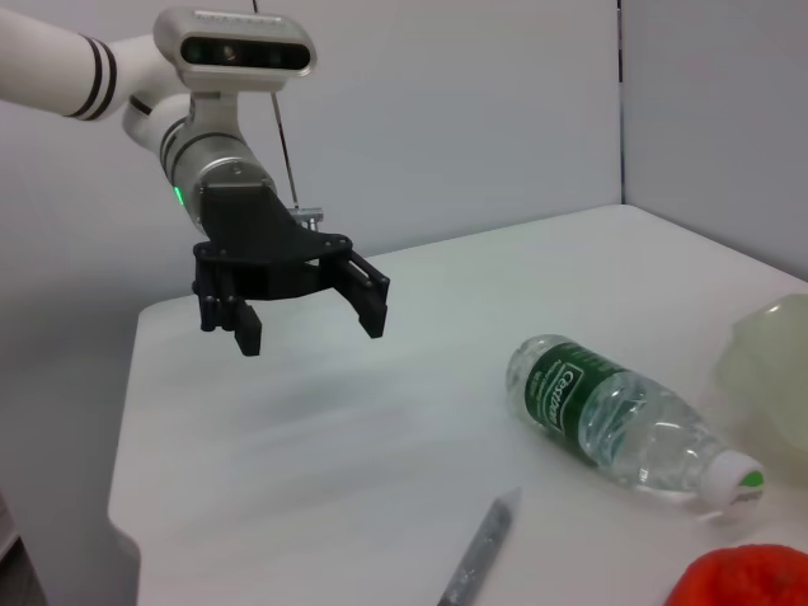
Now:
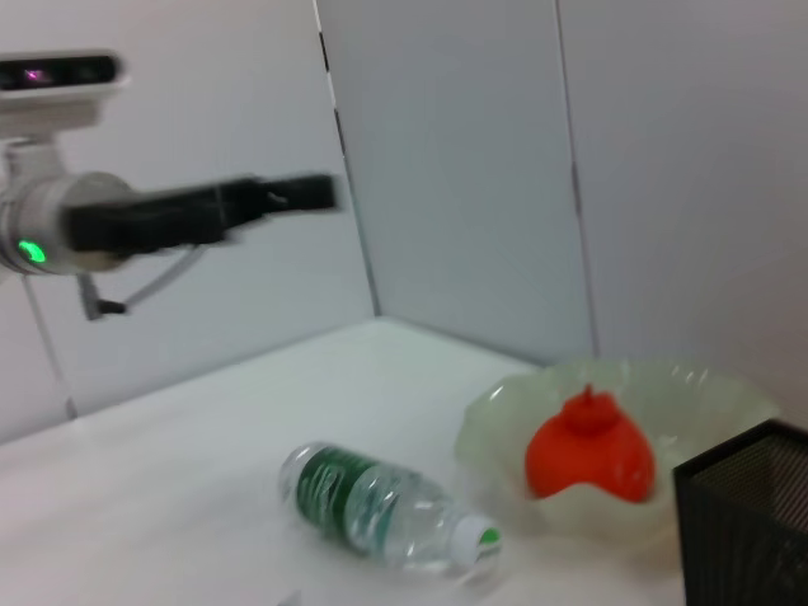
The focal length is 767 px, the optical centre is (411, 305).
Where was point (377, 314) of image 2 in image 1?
[623, 202]
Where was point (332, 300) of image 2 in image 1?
[577, 181]
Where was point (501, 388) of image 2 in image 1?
[778, 306]
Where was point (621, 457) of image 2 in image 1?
out of view
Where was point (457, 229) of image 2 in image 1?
[747, 111]
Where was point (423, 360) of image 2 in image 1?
[676, 260]
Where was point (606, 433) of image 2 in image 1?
out of view
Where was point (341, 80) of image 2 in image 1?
out of view
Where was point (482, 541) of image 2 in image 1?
[742, 484]
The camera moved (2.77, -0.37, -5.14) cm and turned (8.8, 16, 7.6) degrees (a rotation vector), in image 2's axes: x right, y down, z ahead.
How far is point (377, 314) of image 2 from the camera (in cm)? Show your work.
In image 1: (623, 202)
Lens distortion: small
Without the rotation = (623, 202) rotated by (-8.8, -16, -7.6) degrees = (396, 310)
Shift in x = 396 - 377 = 19 px
Pixels from centre = 396 - 411 = -15 px
Depth = (focal length · move right - pixels from centre · move ahead) / shift = (767 · 2.77 - (-15) · (-5.14)) / 19 = (2124.59 - 77.1) / 19 = 2047.49 / 19 = 107.8 cm
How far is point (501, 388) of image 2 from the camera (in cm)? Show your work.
In image 1: (778, 306)
Lens distortion: small
Without the rotation = (778, 306) rotated by (-8.8, -16, -7.6) degrees = (547, 388)
Shift in x = 547 - 501 = 46 px
Pixels from centre = 547 - 411 = 136 px
Depth = (focal length · move right - pixels from centre · move ahead) / shift = (767 · 2.77 - 136 · (-5.14)) / 46 = (2124.59 - (-699.04)) / 46 = 2823.63 / 46 = 61.4 cm
